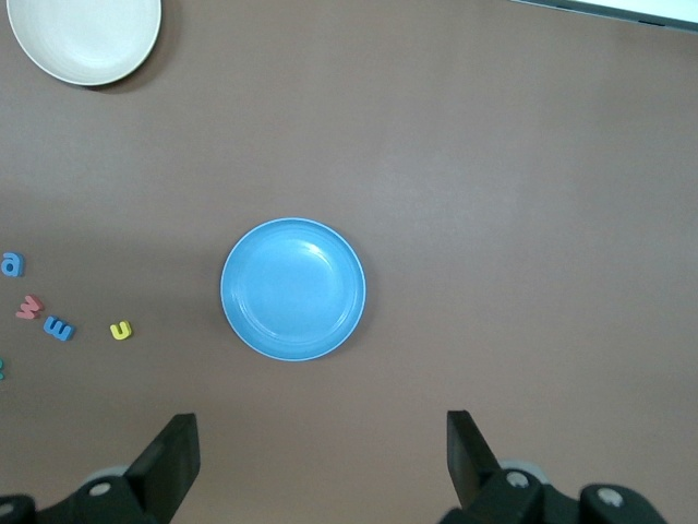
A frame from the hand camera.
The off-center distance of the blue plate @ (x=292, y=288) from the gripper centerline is 7 centimeters left.
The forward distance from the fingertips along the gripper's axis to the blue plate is 43 centimeters.
